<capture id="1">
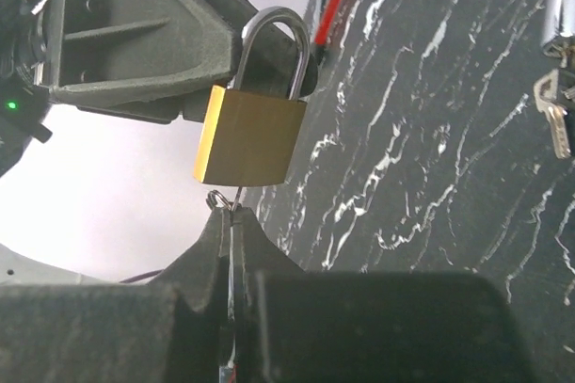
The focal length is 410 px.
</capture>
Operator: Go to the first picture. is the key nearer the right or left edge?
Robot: Right
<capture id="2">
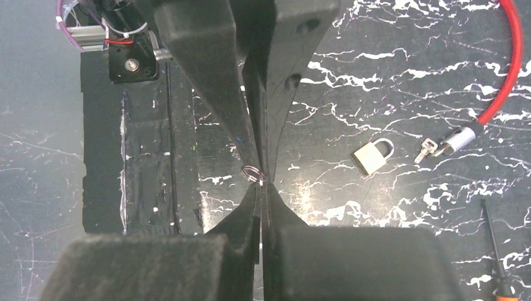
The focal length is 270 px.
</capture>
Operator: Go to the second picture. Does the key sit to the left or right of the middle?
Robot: Right
